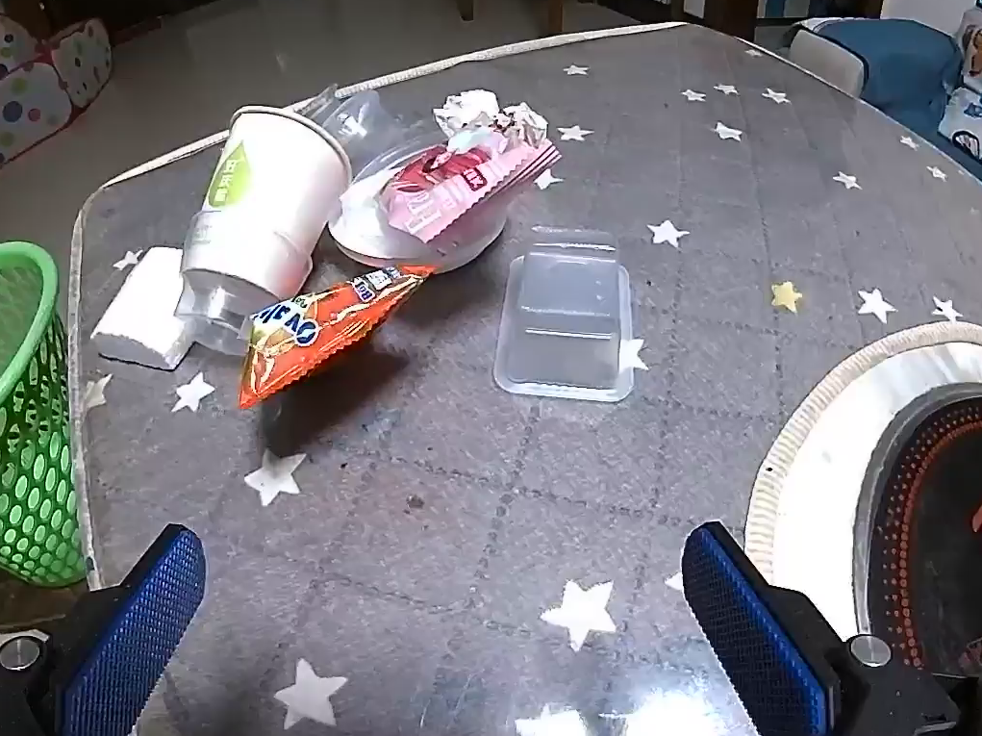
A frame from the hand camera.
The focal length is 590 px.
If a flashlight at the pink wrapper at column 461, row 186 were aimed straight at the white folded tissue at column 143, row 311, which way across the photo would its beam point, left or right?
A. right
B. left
B
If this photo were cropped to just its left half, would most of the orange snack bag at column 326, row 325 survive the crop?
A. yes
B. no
A
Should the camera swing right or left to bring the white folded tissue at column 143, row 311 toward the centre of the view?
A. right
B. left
B
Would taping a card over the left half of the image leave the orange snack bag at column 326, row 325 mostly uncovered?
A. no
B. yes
A
